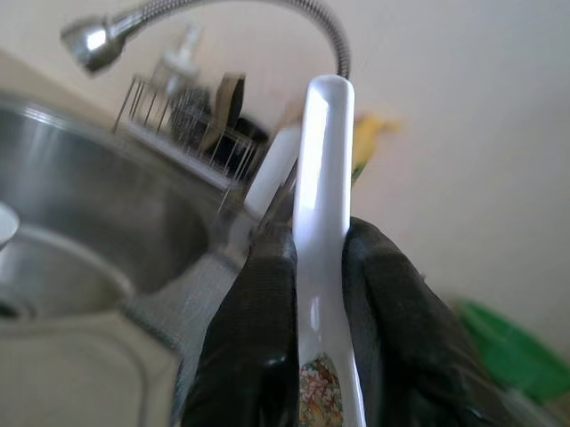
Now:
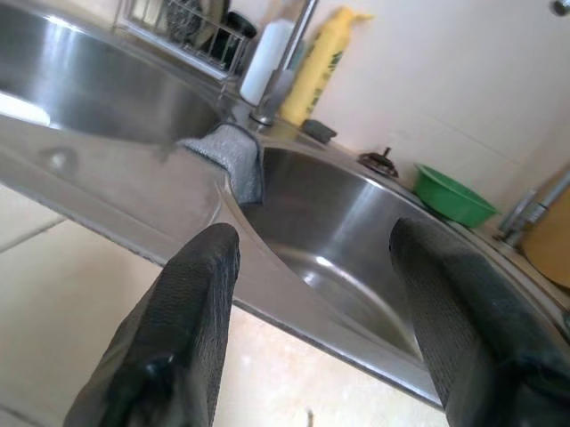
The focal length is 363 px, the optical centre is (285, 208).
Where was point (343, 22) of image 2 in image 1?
[367, 130]
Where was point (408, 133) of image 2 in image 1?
[447, 258]
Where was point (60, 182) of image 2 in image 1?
out of view
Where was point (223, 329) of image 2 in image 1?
on the gripper
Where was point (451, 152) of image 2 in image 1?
[504, 284]
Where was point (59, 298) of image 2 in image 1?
out of view
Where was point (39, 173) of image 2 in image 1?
out of view
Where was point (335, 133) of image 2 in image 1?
hidden
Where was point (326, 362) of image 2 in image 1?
out of view
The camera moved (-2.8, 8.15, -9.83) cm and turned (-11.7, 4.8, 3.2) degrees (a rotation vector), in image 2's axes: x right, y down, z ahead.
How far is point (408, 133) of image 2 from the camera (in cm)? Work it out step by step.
Match in image 1: (447, 258)
Lens distortion: small
With the camera's turn undone = (447, 258) rotated by (11.7, -4.8, -3.2) degrees = (411, 175)
Parallax in y = 175 - 133 = 42 px
Pixels from centre = 175 - 208 = -33 px
Depth = (focal length × move down - pixels from centre × move ahead) / parallax = (363 × 8.15 - (-33) × (-9.83)) / 42 = (2958.45 - 324.39) / 42 = 2634.06 / 42 = 62.7 cm
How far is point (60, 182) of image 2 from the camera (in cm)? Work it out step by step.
Match in image 1: out of view, so can't triangulate
Depth by eye ≈ 18.2 cm
